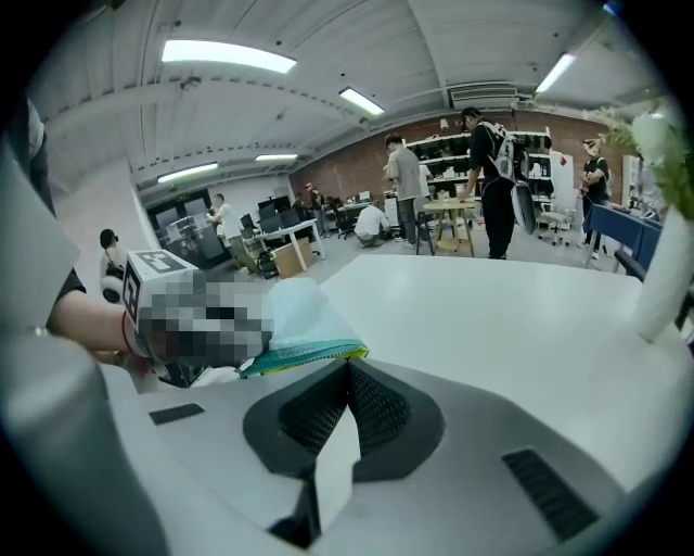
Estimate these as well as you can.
The depth of the spot at pixel (363, 277) is 40 centimeters.
The spot at pixel (269, 200) has a depth from the camera of 523 centimeters.
Measured from the camera, the closer of the spot at pixel (287, 256) and the spot at pixel (427, 298) is the spot at pixel (427, 298).
Of the spot at pixel (351, 129) and the spot at pixel (271, 352), the shallower in depth is the spot at pixel (271, 352).
From the viewpoint of this photo, the spot at pixel (420, 186) is 203 centimeters away.
Measured in 3D, the distance from the spot at pixel (351, 129) to the spot at pixel (427, 298) is 531 centimeters.
